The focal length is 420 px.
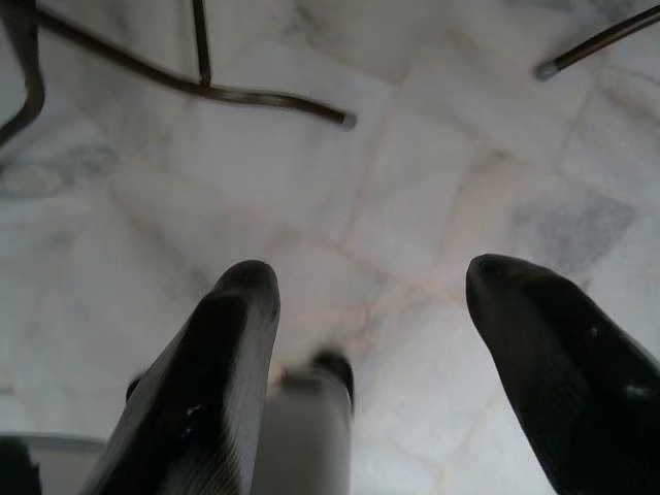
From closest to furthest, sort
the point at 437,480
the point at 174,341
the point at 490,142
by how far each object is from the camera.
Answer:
the point at 174,341 → the point at 437,480 → the point at 490,142

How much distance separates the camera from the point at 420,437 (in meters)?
0.62

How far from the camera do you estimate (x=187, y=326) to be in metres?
0.07

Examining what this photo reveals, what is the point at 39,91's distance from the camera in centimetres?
58.3

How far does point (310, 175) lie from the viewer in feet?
2.30

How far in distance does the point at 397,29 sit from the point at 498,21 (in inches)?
7.46

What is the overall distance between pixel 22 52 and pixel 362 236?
51.0cm

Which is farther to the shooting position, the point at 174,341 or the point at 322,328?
the point at 322,328

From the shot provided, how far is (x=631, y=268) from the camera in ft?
2.11

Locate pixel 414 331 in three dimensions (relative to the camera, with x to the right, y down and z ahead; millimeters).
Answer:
(128, 134, 645)

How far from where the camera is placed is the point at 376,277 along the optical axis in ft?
2.17

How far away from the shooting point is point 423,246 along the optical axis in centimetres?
66.6

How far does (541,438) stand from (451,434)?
0.62 meters

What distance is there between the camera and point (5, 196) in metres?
0.80

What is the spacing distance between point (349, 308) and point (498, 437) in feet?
0.95

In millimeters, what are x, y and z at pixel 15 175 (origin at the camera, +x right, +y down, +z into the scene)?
(-614, -136, 802)

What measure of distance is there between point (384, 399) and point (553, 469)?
598 millimetres

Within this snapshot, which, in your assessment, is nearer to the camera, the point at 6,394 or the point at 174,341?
the point at 174,341

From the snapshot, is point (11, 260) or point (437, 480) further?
point (11, 260)

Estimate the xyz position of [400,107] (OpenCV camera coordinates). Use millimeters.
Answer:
(119, -238, 715)

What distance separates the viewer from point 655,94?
0.69 metres

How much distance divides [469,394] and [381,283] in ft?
0.70

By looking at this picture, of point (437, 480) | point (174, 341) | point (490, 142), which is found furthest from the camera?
point (490, 142)
